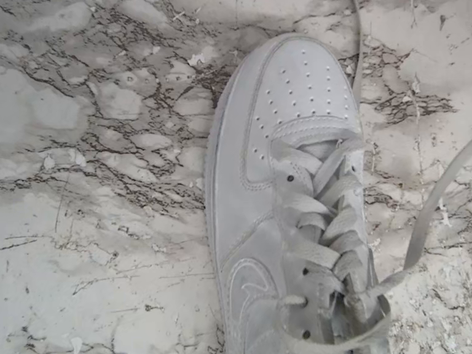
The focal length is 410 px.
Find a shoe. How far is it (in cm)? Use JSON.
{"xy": [304, 307], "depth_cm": 20.0}
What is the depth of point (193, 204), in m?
0.287
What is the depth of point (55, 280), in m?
0.264
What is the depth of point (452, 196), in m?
0.318
